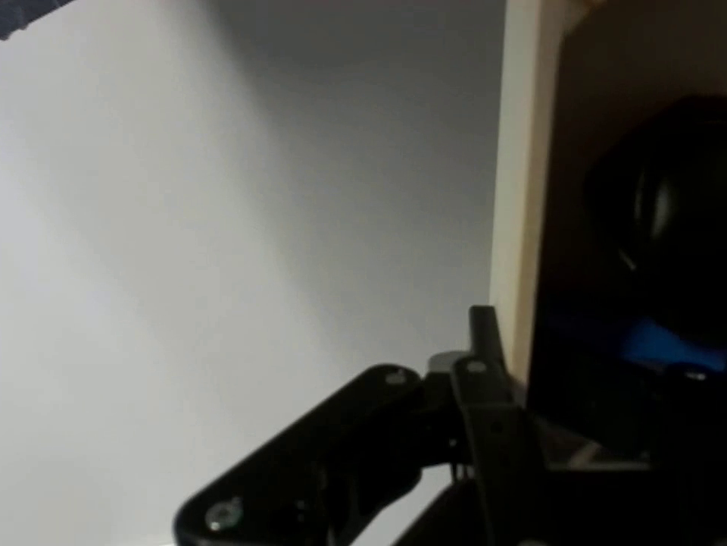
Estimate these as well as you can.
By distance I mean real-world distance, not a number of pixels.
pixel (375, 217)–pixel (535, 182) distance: 6.0 inches
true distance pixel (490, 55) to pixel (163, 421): 9.9 inches
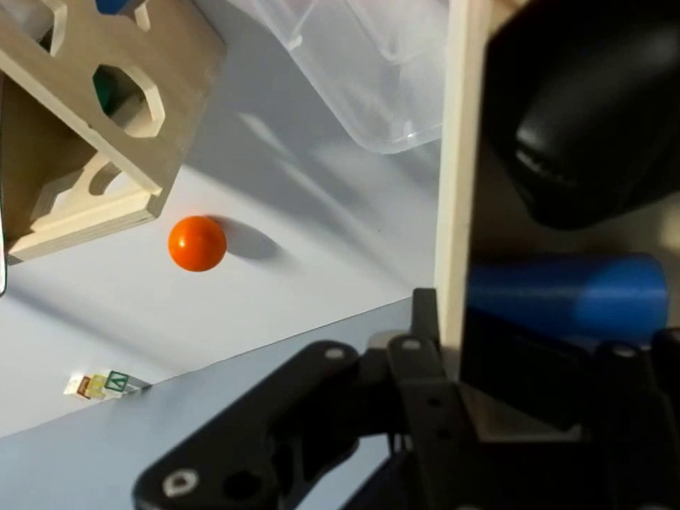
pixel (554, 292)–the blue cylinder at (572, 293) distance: 0.2 inches
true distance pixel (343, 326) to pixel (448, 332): 17.9 inches
